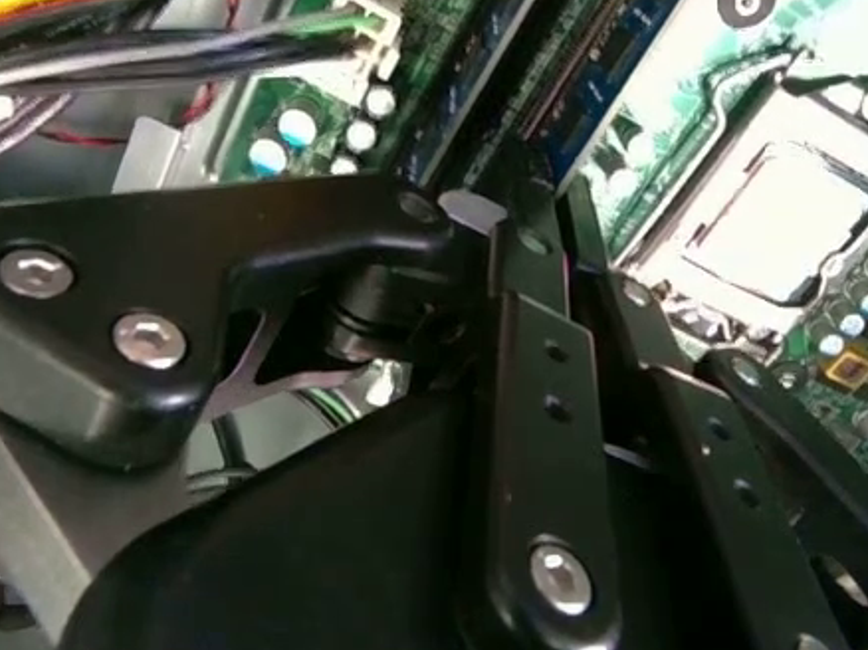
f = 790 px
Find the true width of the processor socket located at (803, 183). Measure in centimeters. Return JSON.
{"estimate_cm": 5.3}
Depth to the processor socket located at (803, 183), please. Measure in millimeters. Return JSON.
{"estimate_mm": 174}
